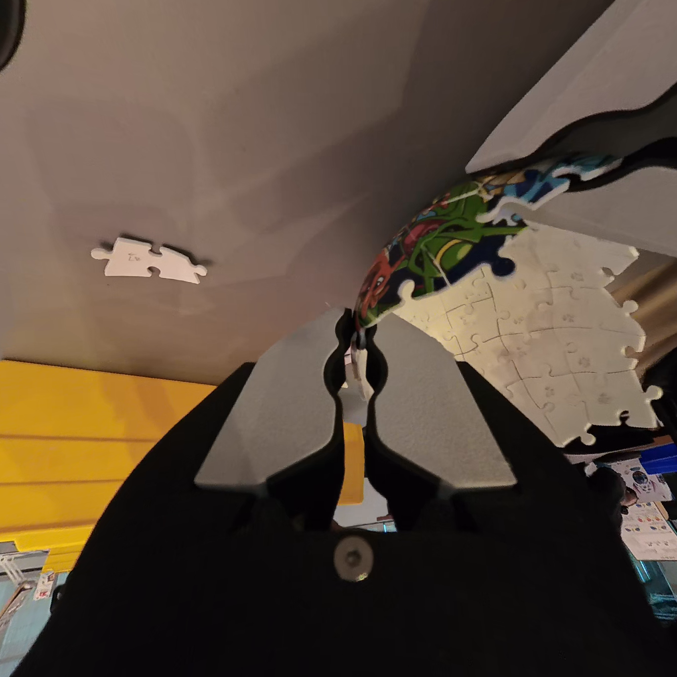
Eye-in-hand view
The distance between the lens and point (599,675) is 3.7 cm.
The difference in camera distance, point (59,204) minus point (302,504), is 5.9 cm.
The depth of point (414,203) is 14.1 cm.
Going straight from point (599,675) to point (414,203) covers 14.5 cm.
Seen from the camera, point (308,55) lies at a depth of 9.5 cm.
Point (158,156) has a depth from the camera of 11.8 cm.
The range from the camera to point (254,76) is 9.8 cm.
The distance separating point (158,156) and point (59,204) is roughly 4.8 cm.
